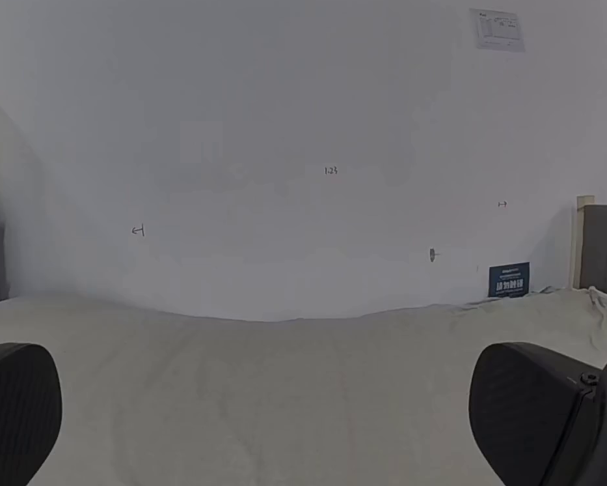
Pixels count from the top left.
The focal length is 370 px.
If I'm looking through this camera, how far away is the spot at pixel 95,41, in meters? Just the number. 1.069
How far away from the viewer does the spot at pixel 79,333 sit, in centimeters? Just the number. 86.0
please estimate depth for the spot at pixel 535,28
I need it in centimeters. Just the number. 110.3
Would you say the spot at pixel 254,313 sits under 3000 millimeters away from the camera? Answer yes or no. yes
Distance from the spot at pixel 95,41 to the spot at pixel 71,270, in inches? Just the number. 34.2
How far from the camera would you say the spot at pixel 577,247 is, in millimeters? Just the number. 1154
